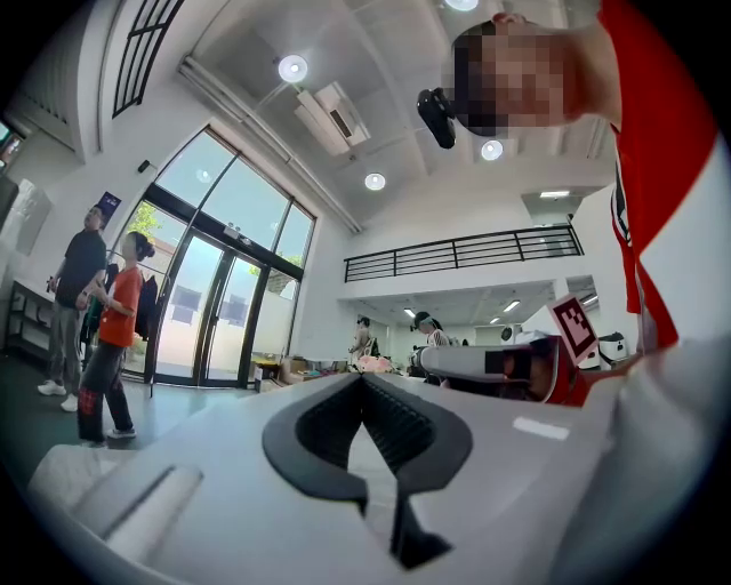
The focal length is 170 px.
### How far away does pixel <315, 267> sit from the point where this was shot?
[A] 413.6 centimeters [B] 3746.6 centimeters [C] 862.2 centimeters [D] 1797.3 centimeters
[A] 413.6 centimeters

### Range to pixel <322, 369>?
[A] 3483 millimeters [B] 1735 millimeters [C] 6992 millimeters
[A] 3483 millimeters

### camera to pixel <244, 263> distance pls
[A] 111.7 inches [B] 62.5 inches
[A] 111.7 inches

